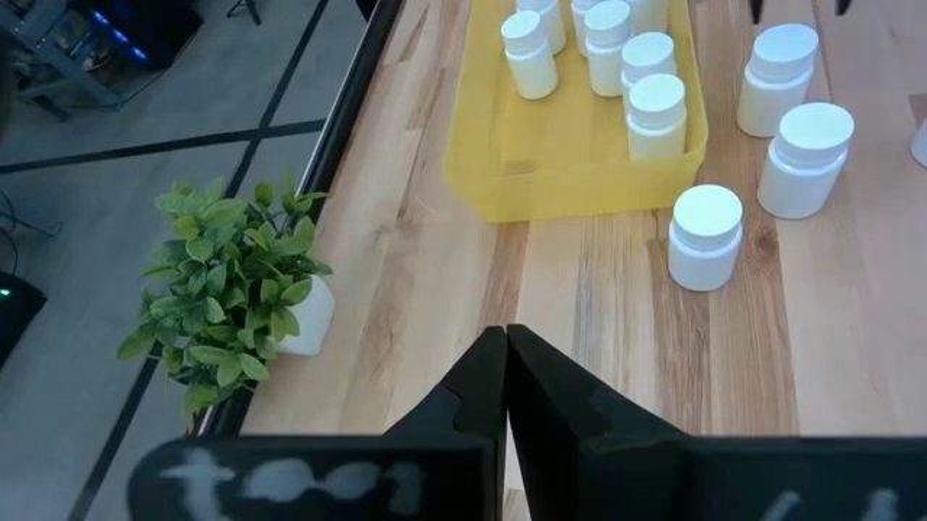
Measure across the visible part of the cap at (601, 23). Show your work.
Actual size ≈ 3.4 cm
Opposite edges: (585, 23), (630, 23)
Size in the image = 630 − 585 = 45 px
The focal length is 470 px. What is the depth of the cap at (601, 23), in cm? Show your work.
Depth = focal length × actual size ÷ size in the image = 470 × 3.4 ÷ 45 = 35.5 cm
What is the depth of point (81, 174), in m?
2.597
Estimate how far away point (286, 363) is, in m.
0.408
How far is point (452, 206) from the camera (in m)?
0.427
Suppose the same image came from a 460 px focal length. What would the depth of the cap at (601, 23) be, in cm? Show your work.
Depth = focal length × actual size ÷ size in the image = 460 × 3.4 ÷ 45 = 34.8 cm
